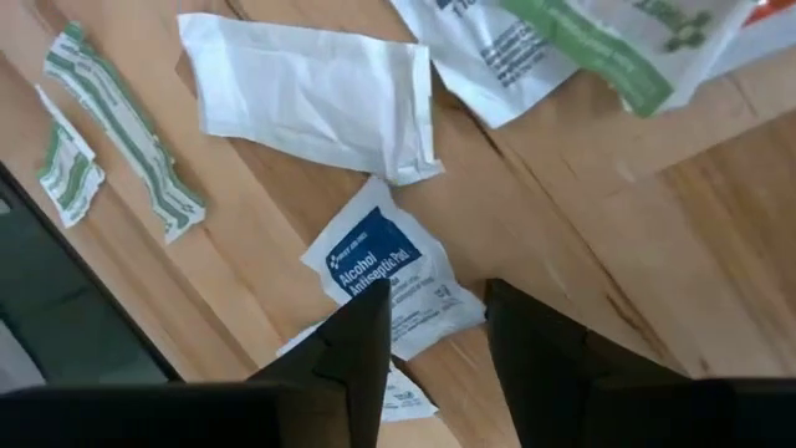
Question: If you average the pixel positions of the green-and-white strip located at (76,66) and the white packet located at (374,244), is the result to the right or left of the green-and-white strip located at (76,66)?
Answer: Right

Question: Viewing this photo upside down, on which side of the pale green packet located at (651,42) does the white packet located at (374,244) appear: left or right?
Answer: Right

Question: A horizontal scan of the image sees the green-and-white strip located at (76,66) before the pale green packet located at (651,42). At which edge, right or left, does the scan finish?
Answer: Right

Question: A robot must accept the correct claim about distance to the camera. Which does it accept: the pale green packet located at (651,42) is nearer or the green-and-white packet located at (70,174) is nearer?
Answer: The pale green packet is nearer

